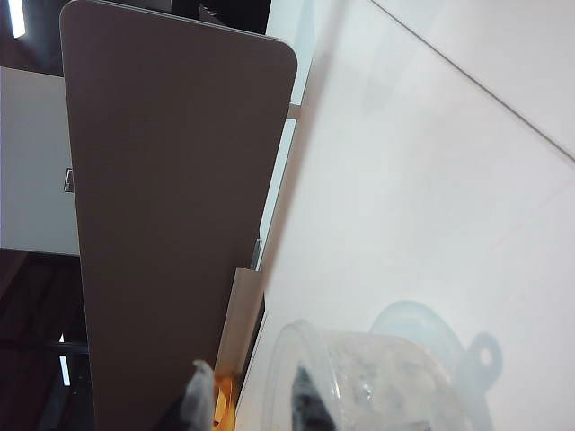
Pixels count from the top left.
For the spot at (6, 243) and the spot at (427, 363), whose distance to the camera is larger?
Answer:
The spot at (6, 243) is further.
Depth reading at the spot at (211, 73)? Roughly is fine.
Answer:
I'd say 59 cm.
Where along the depth axis is the spot at (188, 149), counting from the camera? Roughly is fine.
Answer:
Its depth is about 66 cm.
Check whether the distance from the camera to the spot at (119, 199) is below 50 cm.
Answer:
No
Could you work out the distance between the spot at (427, 363) and the spot at (188, 149)? Roughly is fine.
Answer:
About 53 cm, straight-line.
